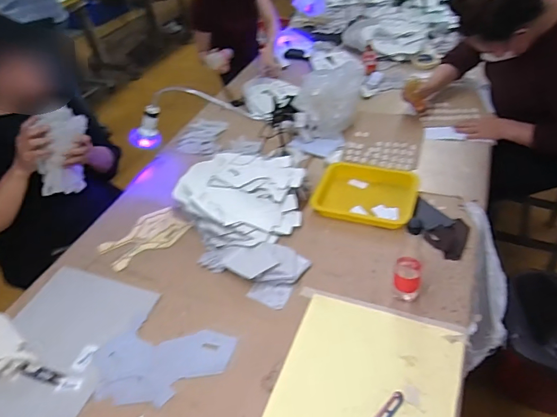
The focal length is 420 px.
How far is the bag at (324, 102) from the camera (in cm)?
145.1
